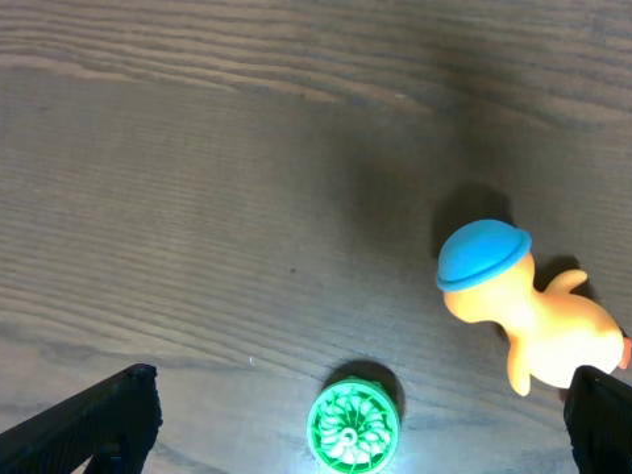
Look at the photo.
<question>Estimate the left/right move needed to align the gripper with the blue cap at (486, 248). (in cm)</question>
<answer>Right 6.5 cm.</answer>
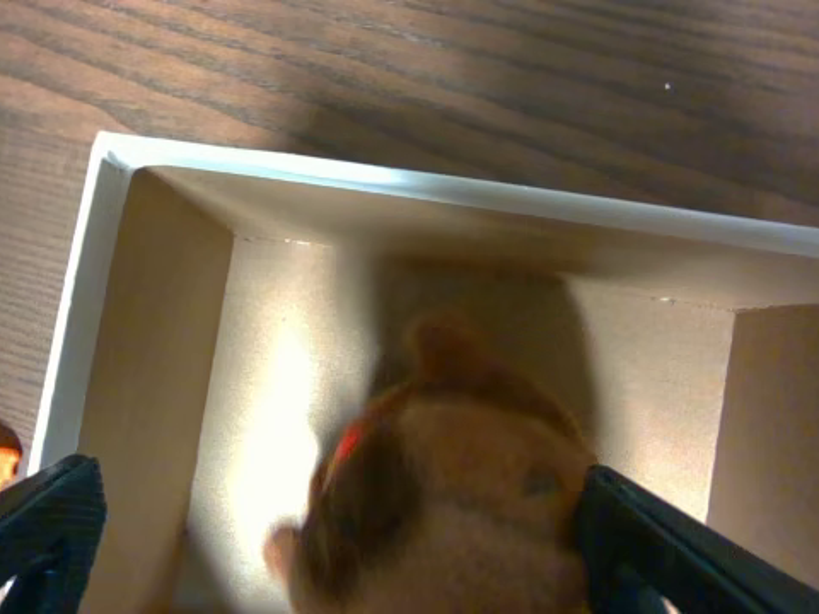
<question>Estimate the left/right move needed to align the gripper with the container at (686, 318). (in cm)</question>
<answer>Right 12.5 cm.</answer>
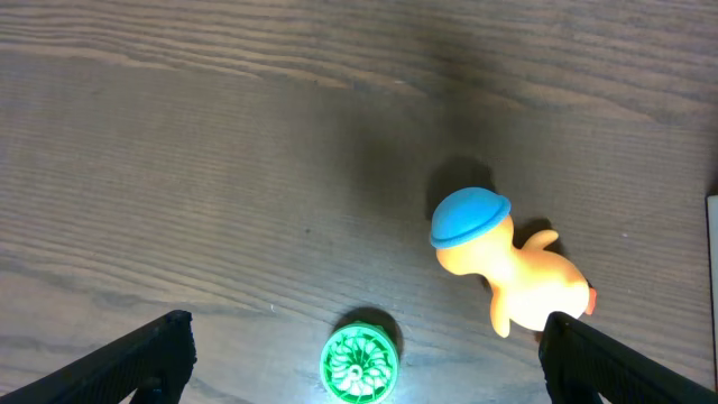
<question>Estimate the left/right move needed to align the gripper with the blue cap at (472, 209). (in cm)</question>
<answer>Right 6.6 cm.</answer>
